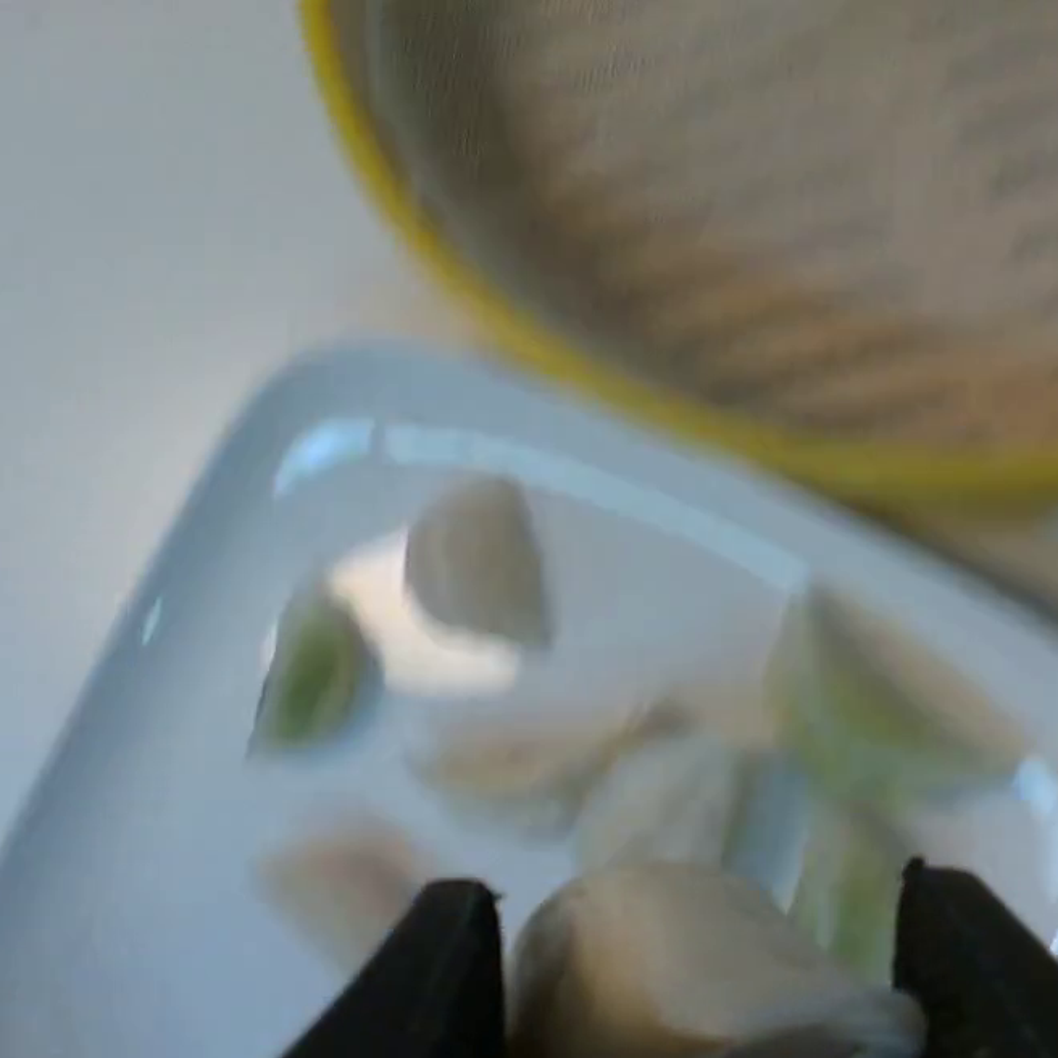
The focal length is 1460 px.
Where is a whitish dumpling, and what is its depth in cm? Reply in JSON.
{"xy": [470, 558], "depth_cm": 34.2}
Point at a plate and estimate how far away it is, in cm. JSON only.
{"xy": [134, 986], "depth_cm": 36.5}
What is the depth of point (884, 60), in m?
0.303
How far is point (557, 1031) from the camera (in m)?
0.106
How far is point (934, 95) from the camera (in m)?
0.300
